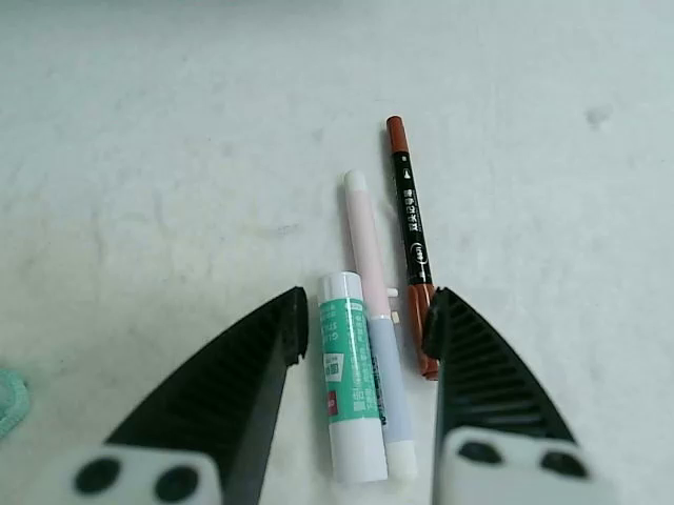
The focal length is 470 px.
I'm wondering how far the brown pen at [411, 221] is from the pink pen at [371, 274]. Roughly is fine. The distance is about 4 centimeters.
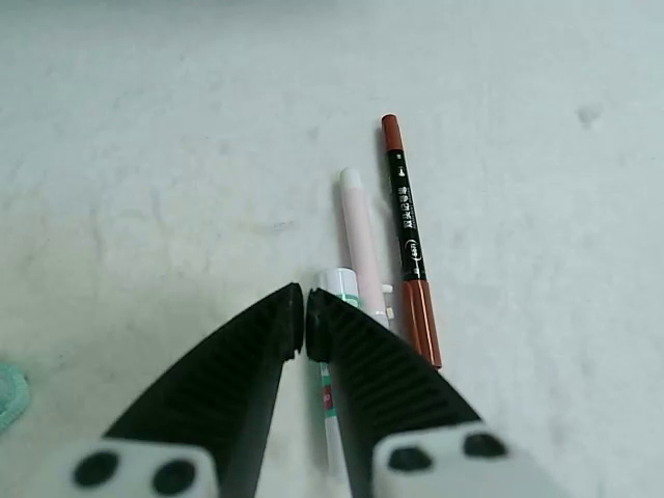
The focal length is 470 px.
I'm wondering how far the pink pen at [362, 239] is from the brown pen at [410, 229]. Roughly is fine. The distance is about 3 centimeters.
